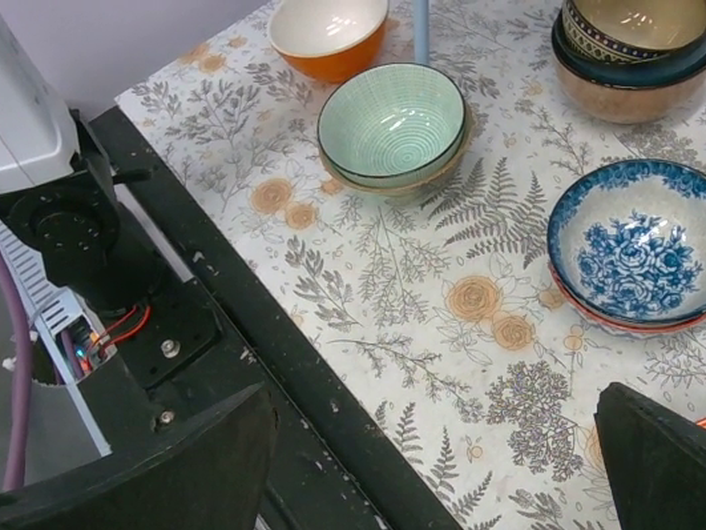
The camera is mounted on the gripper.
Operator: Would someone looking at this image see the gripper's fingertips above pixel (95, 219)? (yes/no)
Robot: No
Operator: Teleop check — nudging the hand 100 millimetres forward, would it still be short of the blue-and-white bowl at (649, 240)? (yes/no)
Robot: Yes
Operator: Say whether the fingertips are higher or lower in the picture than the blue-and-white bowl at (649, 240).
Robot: Lower
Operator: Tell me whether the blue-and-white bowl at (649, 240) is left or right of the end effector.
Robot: Right
